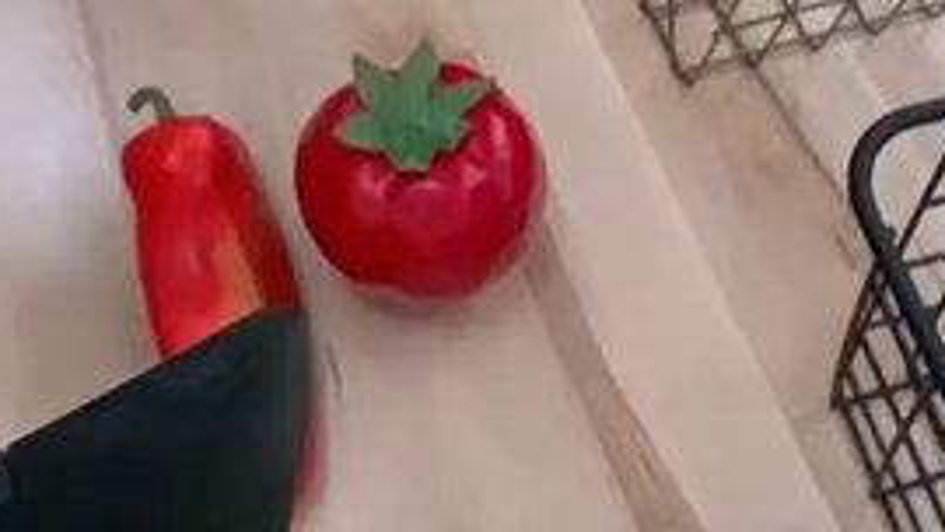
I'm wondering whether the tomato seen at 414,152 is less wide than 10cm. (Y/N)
Y
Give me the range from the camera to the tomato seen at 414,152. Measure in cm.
30
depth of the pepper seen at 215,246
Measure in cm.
31
